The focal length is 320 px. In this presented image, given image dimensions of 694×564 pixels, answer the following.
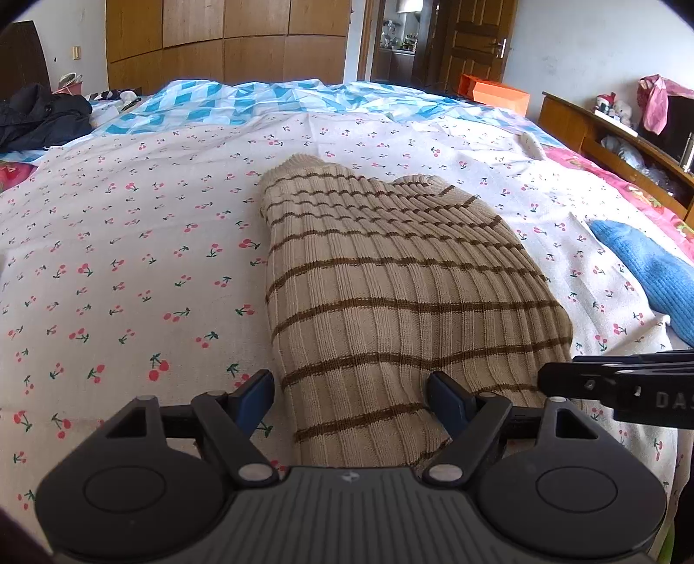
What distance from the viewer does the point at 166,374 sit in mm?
163

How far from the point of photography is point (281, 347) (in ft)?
0.500

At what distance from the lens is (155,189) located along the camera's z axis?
0.324m

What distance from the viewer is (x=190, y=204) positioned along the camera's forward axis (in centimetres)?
30.0

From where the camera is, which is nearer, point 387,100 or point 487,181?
point 487,181

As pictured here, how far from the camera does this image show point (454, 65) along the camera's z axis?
2.270 m

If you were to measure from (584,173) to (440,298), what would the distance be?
54.8cm

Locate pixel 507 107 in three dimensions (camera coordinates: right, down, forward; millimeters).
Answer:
(636, -780, 1016)

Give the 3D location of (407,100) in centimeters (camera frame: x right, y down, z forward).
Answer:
(15.5, -53.5, 73.3)

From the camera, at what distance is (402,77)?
3.947 m

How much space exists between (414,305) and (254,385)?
0.084 m

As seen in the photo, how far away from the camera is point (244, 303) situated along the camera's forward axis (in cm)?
20.9

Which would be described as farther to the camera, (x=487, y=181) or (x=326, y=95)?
(x=326, y=95)

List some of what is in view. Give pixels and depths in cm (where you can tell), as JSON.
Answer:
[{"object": "wooden shelf", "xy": [607, 134]}, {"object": "cherry-print sheet", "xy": [129, 269], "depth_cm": 22.4}]

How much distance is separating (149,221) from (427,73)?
3664mm

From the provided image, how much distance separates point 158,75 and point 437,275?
2.408 m

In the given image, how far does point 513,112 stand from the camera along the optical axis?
0.939 m

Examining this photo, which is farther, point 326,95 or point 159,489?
point 326,95
